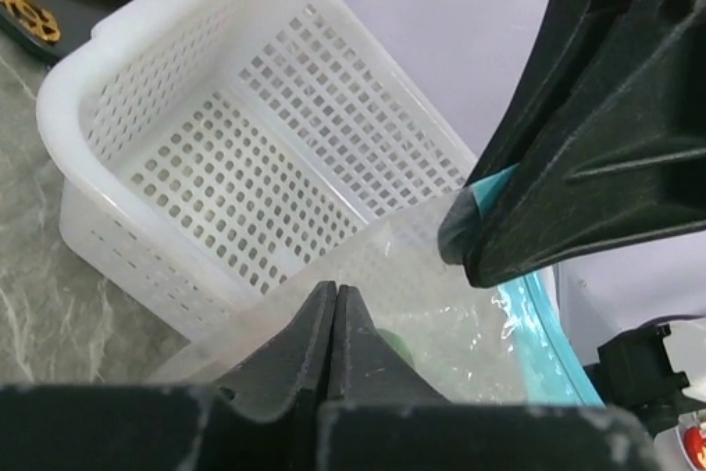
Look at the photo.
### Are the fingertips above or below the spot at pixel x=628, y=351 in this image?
Above.

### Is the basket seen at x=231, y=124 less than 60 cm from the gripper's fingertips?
Yes.

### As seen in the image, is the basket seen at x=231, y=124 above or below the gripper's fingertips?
Above.

